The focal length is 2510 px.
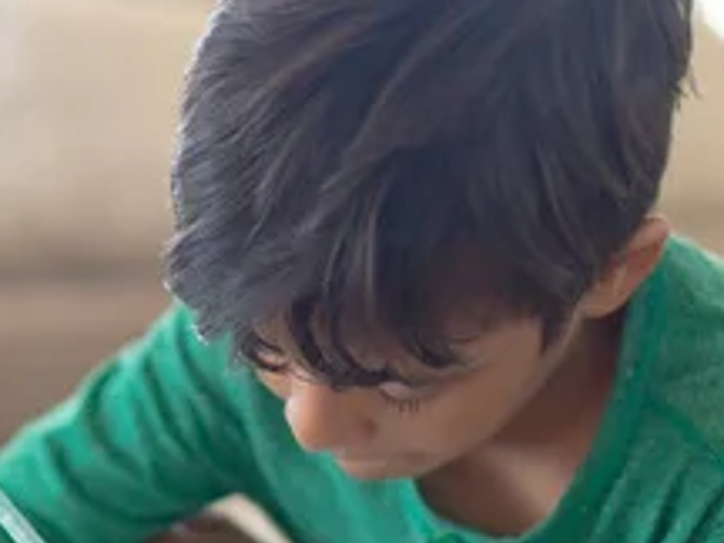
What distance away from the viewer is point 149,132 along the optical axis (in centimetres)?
272

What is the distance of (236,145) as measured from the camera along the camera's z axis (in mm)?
876

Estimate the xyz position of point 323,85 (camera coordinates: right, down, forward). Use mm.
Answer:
(-13, -64, 869)

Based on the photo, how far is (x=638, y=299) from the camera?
1.07 metres

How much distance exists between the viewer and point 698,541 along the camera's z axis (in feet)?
3.34

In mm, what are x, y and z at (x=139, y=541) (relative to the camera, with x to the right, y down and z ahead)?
(-105, 128, 1186)

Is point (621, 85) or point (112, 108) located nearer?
point (621, 85)

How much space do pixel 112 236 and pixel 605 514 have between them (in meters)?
1.69

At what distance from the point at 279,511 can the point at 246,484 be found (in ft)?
0.07

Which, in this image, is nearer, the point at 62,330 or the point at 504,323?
the point at 504,323

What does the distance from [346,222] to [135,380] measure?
346 mm

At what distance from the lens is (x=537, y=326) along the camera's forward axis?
92cm

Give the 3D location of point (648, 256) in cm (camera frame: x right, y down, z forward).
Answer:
(11, -1, 96)

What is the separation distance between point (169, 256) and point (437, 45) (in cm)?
12

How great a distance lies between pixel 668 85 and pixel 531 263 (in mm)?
101

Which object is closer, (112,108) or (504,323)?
(504,323)

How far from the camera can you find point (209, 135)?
89 cm

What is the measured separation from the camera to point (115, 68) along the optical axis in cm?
274

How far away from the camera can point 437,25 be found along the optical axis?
2.90ft

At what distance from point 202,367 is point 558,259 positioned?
0.96 feet

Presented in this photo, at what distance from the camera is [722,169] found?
3.17 metres
